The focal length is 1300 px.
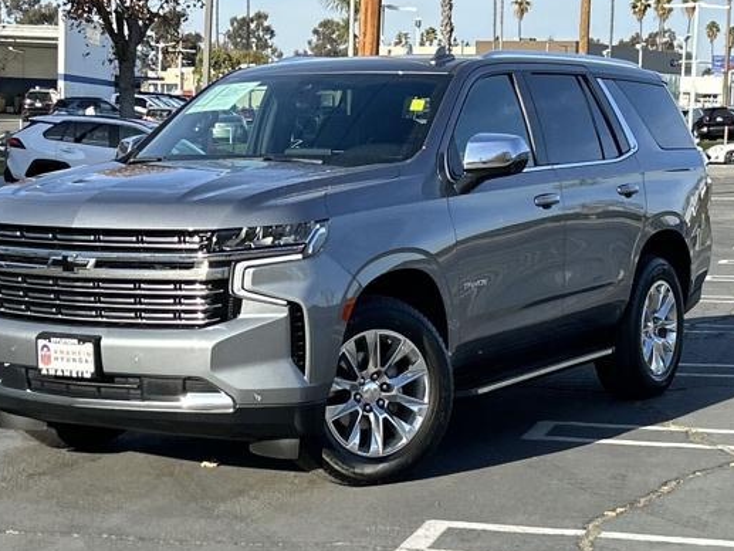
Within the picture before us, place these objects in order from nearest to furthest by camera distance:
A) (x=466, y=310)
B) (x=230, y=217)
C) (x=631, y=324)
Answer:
(x=230, y=217) < (x=466, y=310) < (x=631, y=324)

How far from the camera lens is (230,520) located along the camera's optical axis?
220 inches

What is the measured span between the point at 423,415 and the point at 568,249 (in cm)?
166

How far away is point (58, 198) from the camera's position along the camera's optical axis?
222 inches

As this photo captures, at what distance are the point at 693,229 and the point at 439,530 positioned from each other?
3860mm

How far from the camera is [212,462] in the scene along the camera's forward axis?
21.3ft

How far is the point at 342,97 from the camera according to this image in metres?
6.77

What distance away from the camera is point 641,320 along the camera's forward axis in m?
7.96

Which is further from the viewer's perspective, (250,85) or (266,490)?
(250,85)

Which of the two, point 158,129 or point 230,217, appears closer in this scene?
point 230,217

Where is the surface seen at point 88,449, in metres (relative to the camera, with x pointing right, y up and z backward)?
(-1.44, -0.90, -6.69)

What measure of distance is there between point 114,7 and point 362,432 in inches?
1230

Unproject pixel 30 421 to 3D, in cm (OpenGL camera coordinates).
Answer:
(-159, -69, -609)

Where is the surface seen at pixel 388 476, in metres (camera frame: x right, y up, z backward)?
(0.10, -0.93, -6.01)

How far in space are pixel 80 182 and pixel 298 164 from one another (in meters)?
1.05

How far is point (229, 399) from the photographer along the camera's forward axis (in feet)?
17.5

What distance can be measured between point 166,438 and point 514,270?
2065 mm

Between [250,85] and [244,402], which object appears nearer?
[244,402]

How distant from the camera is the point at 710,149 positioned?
1968 inches

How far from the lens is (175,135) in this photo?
23.3 feet

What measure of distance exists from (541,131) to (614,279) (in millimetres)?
1049

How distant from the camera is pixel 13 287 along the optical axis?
5.71 meters

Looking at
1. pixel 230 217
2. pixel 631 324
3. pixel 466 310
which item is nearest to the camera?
pixel 230 217
